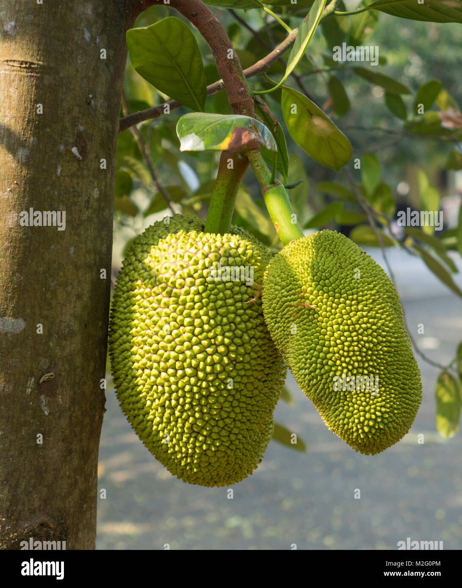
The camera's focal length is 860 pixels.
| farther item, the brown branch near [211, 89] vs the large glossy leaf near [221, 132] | The brown branch. |
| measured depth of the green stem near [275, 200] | 996 mm. |
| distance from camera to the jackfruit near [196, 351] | 983 mm. |
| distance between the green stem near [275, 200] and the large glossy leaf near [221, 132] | 155 mm. |
